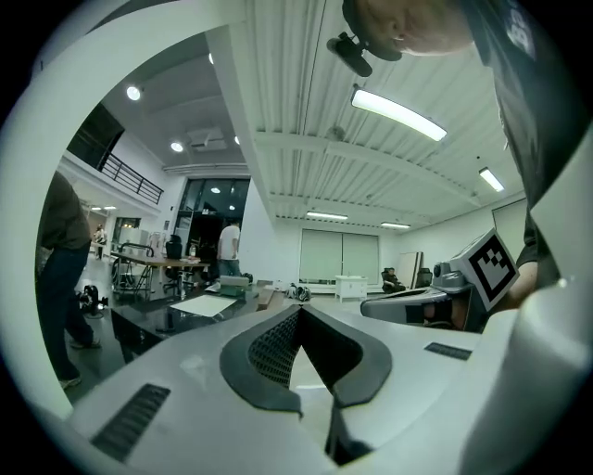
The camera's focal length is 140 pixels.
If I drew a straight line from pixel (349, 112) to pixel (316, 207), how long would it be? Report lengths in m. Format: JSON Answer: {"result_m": 2.608}
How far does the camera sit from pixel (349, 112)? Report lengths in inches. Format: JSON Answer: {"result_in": 52.9}
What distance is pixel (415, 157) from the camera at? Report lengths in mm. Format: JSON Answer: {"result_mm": 1765}
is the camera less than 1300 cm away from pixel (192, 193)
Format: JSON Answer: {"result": true}
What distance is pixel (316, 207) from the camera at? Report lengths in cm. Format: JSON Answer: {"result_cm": 384.5}
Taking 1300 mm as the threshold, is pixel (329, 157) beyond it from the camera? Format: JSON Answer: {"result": true}
